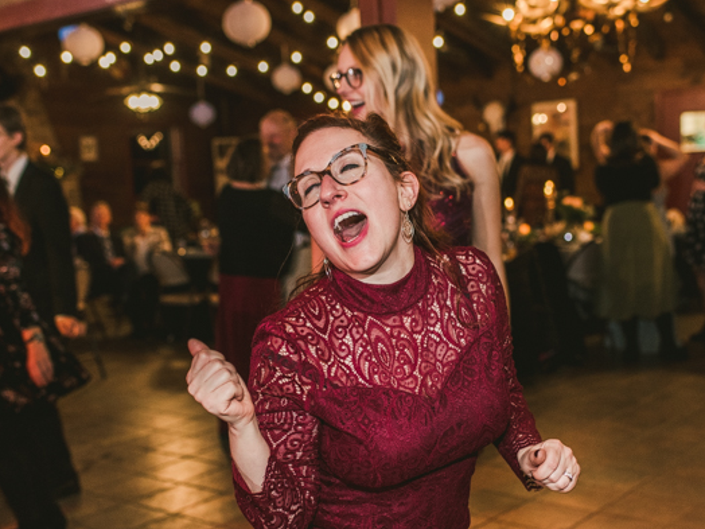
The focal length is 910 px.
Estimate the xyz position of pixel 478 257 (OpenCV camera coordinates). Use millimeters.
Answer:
(222, -12, 1608)

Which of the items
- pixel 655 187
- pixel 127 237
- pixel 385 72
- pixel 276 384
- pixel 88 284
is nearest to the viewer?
pixel 276 384

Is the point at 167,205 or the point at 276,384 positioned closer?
the point at 276,384

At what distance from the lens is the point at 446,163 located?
247 centimetres

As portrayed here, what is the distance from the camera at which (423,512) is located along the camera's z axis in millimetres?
1420

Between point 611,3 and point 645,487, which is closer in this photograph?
point 645,487

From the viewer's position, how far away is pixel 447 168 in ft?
8.10

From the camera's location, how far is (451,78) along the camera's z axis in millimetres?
13404

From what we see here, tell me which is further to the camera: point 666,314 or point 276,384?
point 666,314

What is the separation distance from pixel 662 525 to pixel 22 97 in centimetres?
1160

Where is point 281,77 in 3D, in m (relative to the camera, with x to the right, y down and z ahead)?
(-0.77, -2.04, 10.11)

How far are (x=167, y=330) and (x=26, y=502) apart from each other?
534cm

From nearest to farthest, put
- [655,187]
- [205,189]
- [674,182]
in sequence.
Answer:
[655,187], [674,182], [205,189]

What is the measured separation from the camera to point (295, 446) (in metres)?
1.34

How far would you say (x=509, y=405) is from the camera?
154 cm

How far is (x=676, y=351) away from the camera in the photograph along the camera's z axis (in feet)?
20.8

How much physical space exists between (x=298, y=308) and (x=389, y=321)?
14 centimetres

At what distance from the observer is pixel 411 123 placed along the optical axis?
244 cm

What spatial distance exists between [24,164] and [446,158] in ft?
6.66

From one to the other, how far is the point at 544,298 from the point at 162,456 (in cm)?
267

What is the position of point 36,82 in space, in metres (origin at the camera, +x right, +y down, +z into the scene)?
(-4.46, -2.56, 13.19)

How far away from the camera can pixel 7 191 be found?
339cm

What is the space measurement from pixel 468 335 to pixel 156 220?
950 cm
